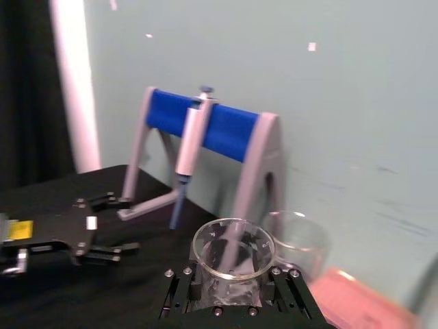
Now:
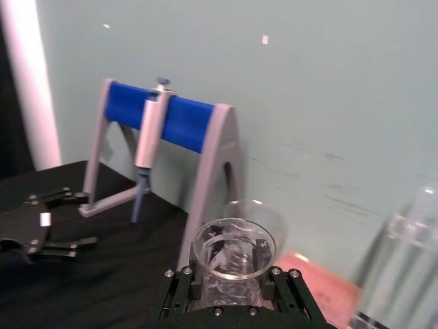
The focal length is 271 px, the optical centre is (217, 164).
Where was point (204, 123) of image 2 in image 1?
[248, 131]
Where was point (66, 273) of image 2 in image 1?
[106, 275]
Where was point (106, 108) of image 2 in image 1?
[147, 115]
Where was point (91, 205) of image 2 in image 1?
[130, 209]
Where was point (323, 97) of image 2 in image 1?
[375, 107]
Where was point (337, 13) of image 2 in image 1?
[395, 17]
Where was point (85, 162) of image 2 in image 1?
[125, 167]
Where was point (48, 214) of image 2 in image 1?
[95, 217]
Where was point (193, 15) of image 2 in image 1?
[236, 23]
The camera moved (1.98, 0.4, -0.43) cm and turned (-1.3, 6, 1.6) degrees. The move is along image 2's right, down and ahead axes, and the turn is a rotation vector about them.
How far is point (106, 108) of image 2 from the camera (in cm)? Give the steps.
Same point in image 1: (147, 115)
Lens distortion: small
With the camera's turn undone = (147, 115) rotated by (1.3, -6, -1.6) degrees = (114, 109)
Shift in x = 114 - 106 = 8 px, too small to triangulate
Depth: about 51.0 cm
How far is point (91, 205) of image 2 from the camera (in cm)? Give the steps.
Same point in image 1: (130, 209)
Lens distortion: small
With the camera's turn undone = (130, 209) rotated by (1.3, -6, -1.6) degrees = (99, 207)
Shift in x = 99 - 91 = 8 px, too small to triangulate
Depth: about 55.6 cm
